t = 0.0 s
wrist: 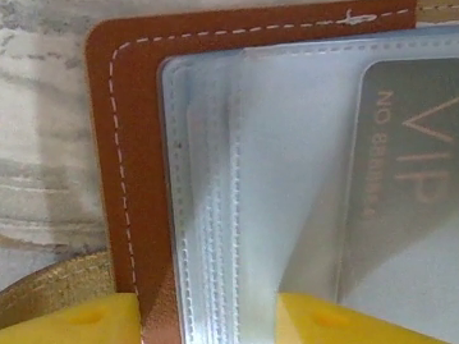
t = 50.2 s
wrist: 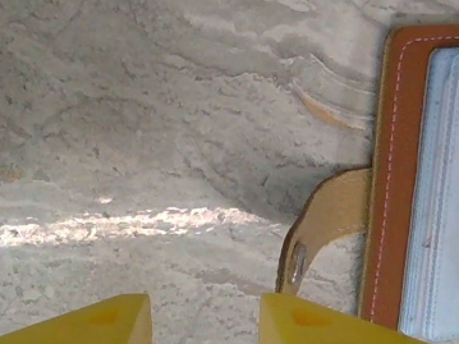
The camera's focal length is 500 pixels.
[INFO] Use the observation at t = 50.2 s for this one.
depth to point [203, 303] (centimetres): 15.4
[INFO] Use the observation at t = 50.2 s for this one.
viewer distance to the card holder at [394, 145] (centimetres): 14.7
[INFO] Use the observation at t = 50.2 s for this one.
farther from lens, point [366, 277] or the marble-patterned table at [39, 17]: point [366, 277]
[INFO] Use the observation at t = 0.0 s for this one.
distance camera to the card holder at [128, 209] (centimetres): 8.6
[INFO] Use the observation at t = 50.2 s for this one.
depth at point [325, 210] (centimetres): 14.6
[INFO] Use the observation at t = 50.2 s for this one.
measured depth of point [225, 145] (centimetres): 13.7
